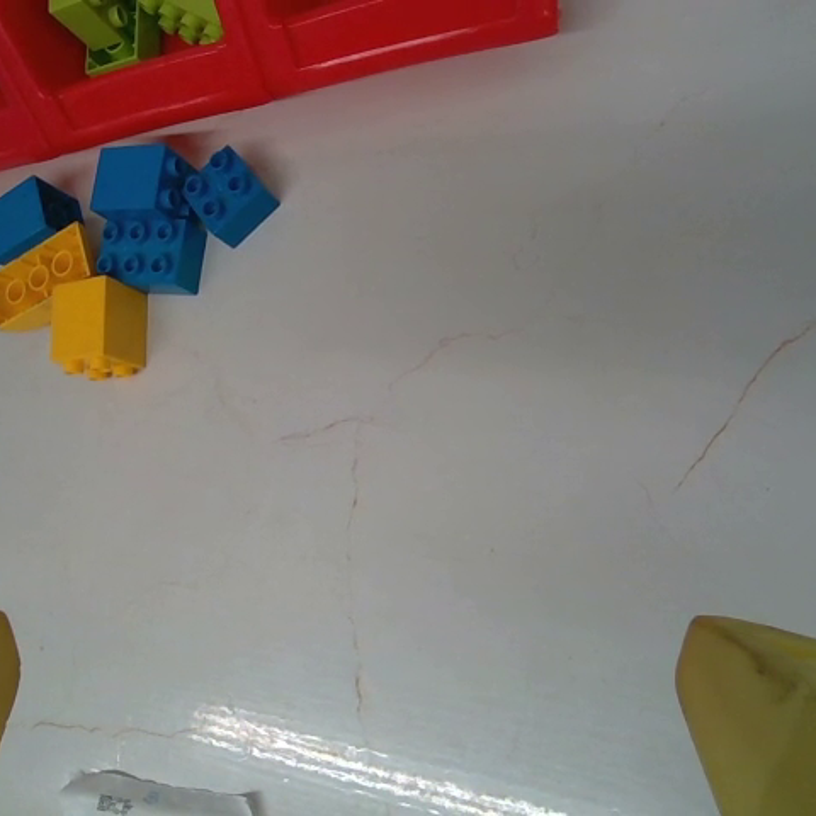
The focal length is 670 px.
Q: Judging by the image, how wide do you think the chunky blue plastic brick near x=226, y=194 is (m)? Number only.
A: 0.036
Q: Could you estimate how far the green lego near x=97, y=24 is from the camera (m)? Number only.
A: 0.319
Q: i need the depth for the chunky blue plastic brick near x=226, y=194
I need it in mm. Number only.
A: 304
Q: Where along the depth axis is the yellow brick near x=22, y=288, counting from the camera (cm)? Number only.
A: 34.0
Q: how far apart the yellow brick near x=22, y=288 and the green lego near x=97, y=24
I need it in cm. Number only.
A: 13.3
